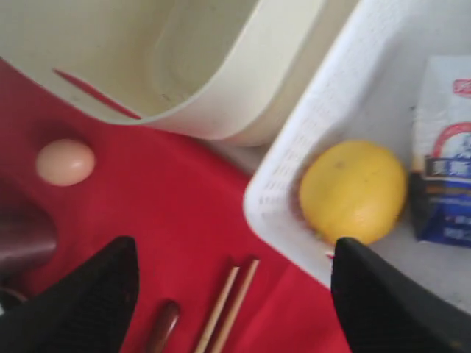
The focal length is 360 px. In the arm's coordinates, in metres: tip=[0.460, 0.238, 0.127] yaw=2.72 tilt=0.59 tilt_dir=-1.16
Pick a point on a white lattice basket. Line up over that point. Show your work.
White lattice basket: pixel (362, 93)
Going straight down, the gripper lands at: (309, 227)
Error right in the image: about 0.023 m
Error up in the image: about 0.084 m
Image right, in the arm's axes = (cos(yaw), sin(yaw)) = (cos(2.72), sin(2.72)) = (-0.912, 0.409)
Image up, in the arm's axes = (-sin(yaw), cos(yaw)) = (-0.409, -0.912)
Move = error right * image right + error up * image up = 0.023 * (-0.912, 0.409) + 0.084 * (-0.409, -0.912) = (-0.055, -0.067) m
Goal = tip + move = (0.460, 0.238) + (-0.055, -0.067) = (0.405, 0.171) m
Distance to move = sqrt((-0.055)^2 + (-0.067)^2) = 0.087 m
Lined up before moving (within 0.02 m)? 0.087 >= 0.02, so no
